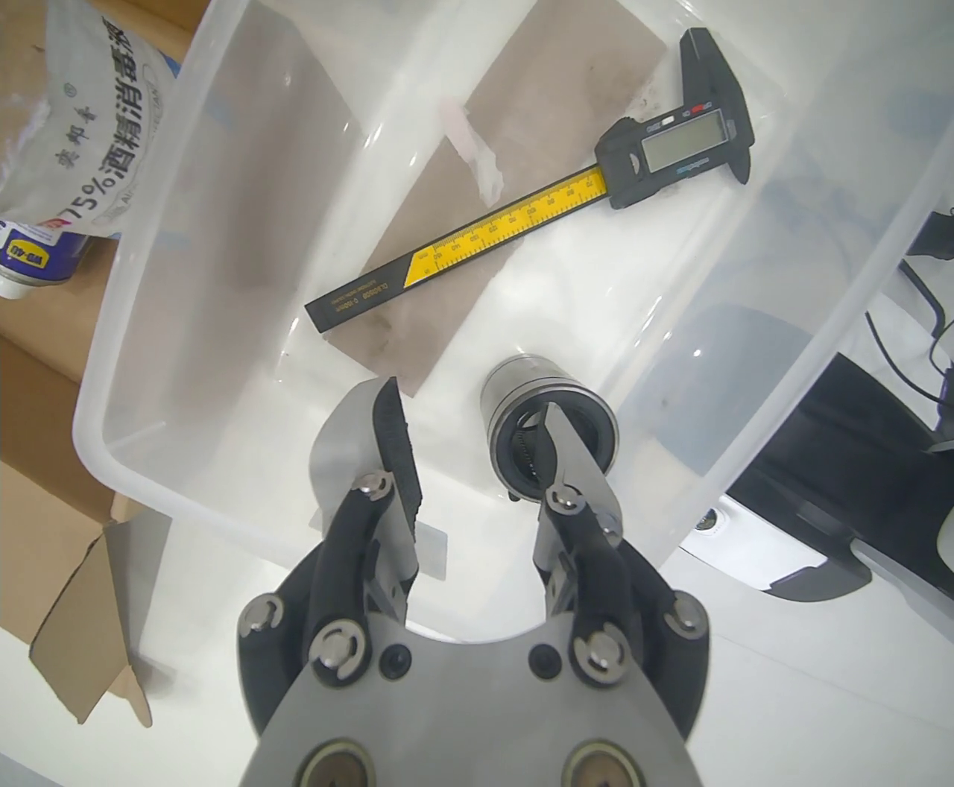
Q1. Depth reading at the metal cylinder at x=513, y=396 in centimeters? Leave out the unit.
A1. 13.6

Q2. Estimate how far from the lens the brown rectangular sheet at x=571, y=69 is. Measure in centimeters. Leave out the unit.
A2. 15.9

